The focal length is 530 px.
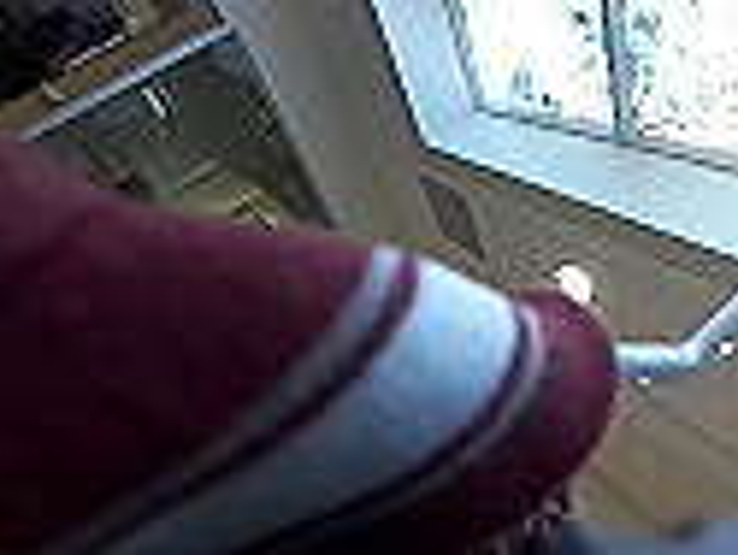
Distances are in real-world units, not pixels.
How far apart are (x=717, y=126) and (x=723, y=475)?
1674 mm

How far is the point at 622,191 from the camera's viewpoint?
2149mm

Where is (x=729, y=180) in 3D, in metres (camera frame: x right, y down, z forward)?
(1.390, -0.377, 1.992)

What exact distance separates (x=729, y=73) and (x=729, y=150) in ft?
1.01

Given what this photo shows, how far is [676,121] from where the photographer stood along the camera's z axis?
2051 millimetres

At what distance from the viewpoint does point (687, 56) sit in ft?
6.08

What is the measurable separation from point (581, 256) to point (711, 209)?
0.59 meters

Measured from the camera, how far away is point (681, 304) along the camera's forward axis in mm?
2121

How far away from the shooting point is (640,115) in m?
2.15

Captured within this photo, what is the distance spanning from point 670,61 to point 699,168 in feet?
1.47

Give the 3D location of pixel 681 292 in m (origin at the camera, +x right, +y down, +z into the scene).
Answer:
(1.267, 0.060, 2.088)

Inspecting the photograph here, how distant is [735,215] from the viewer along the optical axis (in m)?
1.89

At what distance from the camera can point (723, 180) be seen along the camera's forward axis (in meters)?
2.00

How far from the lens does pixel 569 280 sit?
2549 mm

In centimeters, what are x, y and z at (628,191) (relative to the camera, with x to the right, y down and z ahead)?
(106.7, -35.2, 213.9)

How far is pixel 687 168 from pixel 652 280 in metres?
0.47

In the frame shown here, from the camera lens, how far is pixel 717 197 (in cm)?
196.5
